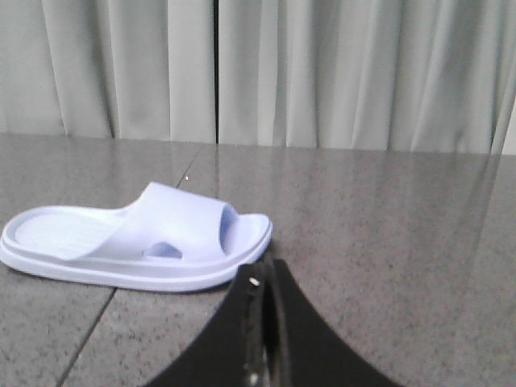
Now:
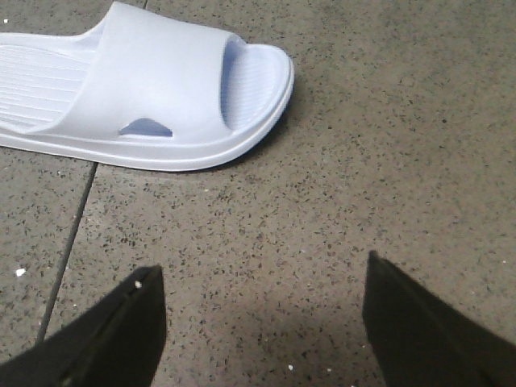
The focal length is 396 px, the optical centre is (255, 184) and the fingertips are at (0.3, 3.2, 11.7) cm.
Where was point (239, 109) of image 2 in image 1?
[232, 245]
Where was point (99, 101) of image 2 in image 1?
[133, 229]
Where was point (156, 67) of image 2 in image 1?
[176, 213]
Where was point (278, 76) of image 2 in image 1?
[261, 227]
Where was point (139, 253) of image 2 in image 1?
[144, 346]
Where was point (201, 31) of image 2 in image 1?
[208, 199]
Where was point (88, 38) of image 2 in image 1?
[123, 211]
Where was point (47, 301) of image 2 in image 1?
[58, 379]
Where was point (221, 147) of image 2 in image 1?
[218, 267]
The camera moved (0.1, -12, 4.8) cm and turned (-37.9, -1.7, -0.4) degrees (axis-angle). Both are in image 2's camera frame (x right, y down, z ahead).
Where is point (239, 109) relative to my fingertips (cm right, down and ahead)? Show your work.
In image 1: (232, 245)
Lens distortion: small
Without the rotation = (232, 245) rotated by (37.9, 1.7, 0.4) degrees = (243, -37)
Disparity in y = -37 − 109 = -146 px
Pixels from centre = -37 − 184 = -221 px
Depth = (focal length × move down − pixels from centre × move ahead) ÷ disparity = (396 × (-12) − (-221) × 4.8) ÷ (-146) = (-4752 − (-1060.8)) ÷ (-146) = -3691.2 ÷ (-146) = 25.3 cm
Right of the camera = (x − centre x) × depth ÷ focal length = (239 − 255) × 25.3 ÷ 396 = -1.0 cm
Down from the camera = (y − centre y) × depth ÷ focal length = (109 − 184) × 25.3 ÷ 396 = -4.8 cm
From the fingertips = (right, down, depth) − fingertips = (-1.0, -4.8, 25.3) − (0.3, 3.2, 11.7) = (-1.3, -8.0, 13.6) cm
Is that point where the fingertips would close? no
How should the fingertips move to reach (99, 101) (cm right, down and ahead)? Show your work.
In image 1: (133, 229)
Lens distortion: small
Without the rotation = (133, 229) rotated by (37.9, 1.7, 0.4) degrees = (128, -58)
Disparity in y = -58 − 101 = -159 px
Pixels from centre = -58 − 184 = -242 px
Depth = (focal length × move down − pixels from centre × move ahead) ÷ disparity = (396 × (-12) − (-242) × 4.8) ÷ (-159) = (-4752 − (-1161.6)) ÷ (-159) = -3590.4 ÷ (-159) = 22.6 cm
Right of the camera = (x − centre x) × depth ÷ focal length = (99 − 255) × 22.6 ÷ 396 = -8.9 cm
Down from the camera = (y − centre y) × depth ÷ focal length = (101 − 184) × 22.6 ÷ 396 = -4.7 cm
From the fingertips = (right, down, depth) − fingertips = (-8.9, -4.7, 22.6) − (0.3, 3.2, 11.7) = (-9.2, -7.9, 10.9) cm
Is that point where the fingertips would close? no
